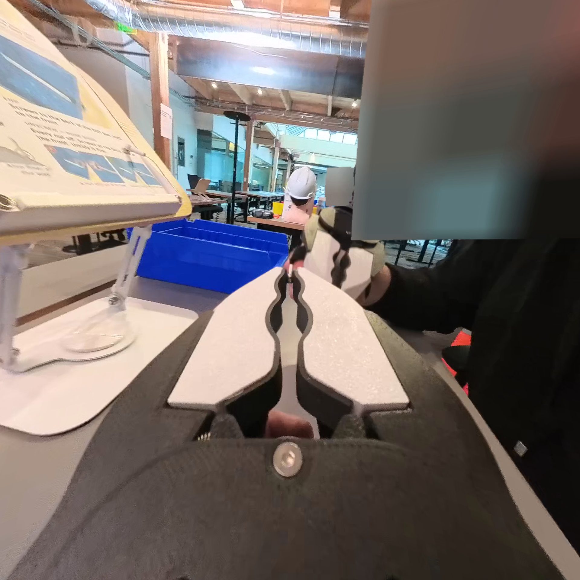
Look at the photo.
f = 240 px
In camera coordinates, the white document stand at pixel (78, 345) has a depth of 11 inches.
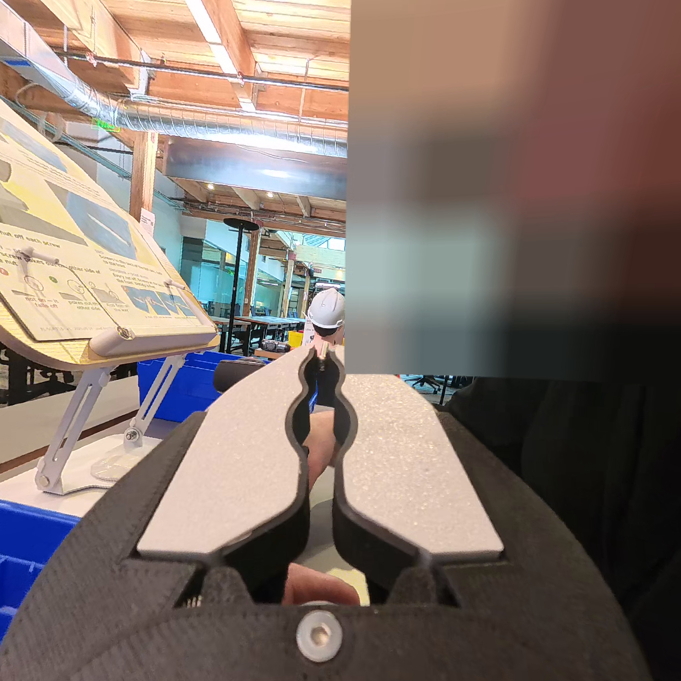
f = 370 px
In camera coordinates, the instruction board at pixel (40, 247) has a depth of 12 inches.
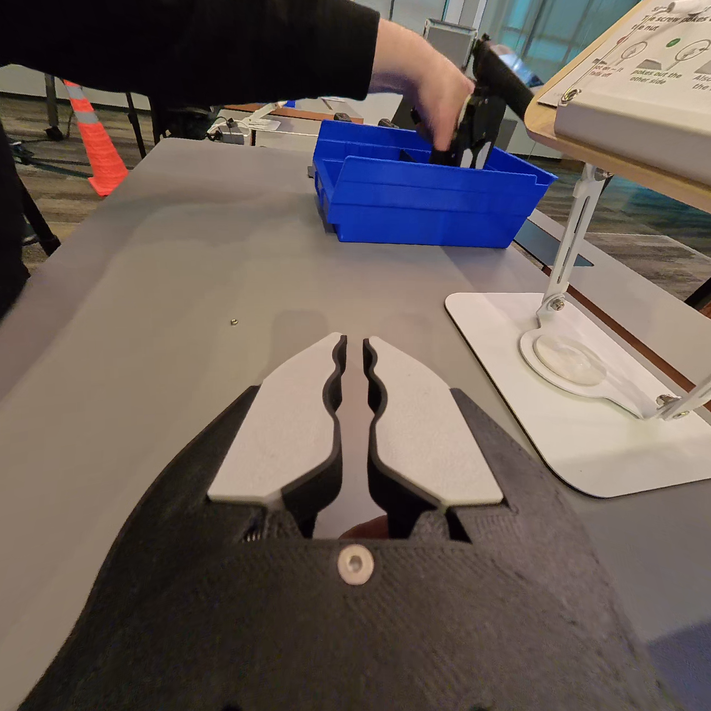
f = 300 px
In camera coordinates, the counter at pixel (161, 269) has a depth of 12 inches.
